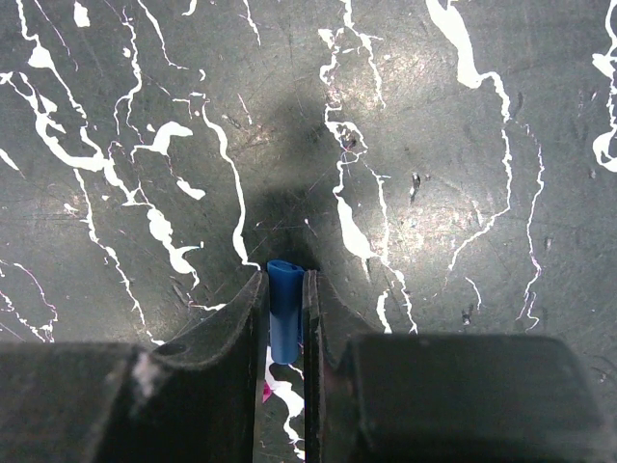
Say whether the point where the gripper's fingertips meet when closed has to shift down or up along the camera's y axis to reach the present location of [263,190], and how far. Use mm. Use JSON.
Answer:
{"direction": "up", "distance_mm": 34}

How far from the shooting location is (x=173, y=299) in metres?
0.155

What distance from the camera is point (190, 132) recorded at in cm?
13.8

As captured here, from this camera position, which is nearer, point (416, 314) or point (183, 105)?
point (183, 105)

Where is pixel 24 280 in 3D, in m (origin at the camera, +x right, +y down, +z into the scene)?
(-0.116, 0.018, 0.152)

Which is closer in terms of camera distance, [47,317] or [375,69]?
[375,69]

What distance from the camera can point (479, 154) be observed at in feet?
0.457

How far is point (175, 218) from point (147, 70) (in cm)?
5.3

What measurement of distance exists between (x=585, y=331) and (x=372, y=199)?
10.8 cm

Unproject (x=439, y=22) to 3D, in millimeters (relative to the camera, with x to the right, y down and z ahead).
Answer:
(44, -72, 128)

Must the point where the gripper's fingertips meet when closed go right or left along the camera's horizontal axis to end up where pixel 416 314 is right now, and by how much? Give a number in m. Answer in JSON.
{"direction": "right", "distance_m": 0.053}

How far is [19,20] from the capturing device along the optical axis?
0.128 meters

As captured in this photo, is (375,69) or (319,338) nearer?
(319,338)

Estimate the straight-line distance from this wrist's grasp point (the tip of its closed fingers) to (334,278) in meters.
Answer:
0.018

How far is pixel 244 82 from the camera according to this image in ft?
0.437

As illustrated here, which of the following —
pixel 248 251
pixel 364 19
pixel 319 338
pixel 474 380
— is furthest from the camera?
pixel 248 251

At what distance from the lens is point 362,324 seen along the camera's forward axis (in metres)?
0.090

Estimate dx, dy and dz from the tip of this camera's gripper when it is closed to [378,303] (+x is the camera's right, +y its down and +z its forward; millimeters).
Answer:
(36, 11, 6)

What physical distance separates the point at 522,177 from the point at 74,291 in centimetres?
18.2

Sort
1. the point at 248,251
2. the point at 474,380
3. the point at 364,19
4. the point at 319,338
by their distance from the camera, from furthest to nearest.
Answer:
the point at 248,251, the point at 364,19, the point at 319,338, the point at 474,380

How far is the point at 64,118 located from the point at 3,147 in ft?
0.086

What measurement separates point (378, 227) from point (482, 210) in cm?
4.0

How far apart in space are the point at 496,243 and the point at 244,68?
115mm

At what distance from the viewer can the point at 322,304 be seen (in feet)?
0.340

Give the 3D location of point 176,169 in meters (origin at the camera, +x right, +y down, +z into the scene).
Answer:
(-0.049, -0.025, 0.141)

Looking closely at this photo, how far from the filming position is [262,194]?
14.3cm

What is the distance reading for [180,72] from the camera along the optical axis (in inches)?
5.21
